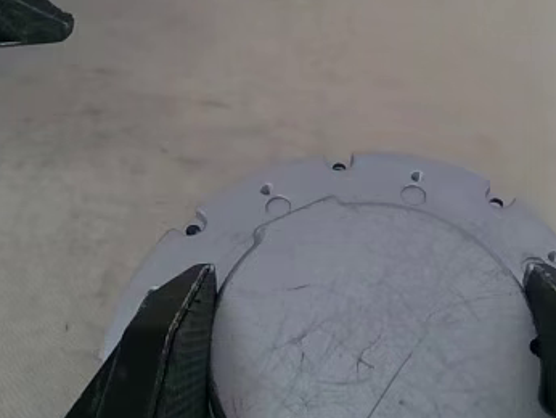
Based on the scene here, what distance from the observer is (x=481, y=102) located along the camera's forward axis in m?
0.172

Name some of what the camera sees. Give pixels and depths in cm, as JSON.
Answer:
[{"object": "round grey metal lid", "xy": [378, 346], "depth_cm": 9.6}]

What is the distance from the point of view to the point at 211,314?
10.1 cm

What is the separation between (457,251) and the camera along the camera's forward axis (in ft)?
0.348

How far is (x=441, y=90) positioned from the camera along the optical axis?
17.4 cm

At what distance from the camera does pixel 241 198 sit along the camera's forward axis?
0.388 ft

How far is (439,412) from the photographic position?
90mm

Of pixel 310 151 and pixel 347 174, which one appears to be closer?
pixel 347 174

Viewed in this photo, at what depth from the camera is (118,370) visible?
7.8 cm

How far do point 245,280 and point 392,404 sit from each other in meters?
0.031

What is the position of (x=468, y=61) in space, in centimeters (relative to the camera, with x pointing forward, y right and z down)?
(18.0, 5.5, -4.3)

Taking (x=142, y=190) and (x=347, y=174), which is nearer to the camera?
(x=347, y=174)

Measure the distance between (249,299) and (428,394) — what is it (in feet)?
0.103

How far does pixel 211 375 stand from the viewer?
0.097m

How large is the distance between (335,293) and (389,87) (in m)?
0.089

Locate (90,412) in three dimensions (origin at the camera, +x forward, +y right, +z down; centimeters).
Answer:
(7.3, -2.1, 2.3)

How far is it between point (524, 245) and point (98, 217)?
0.308 ft
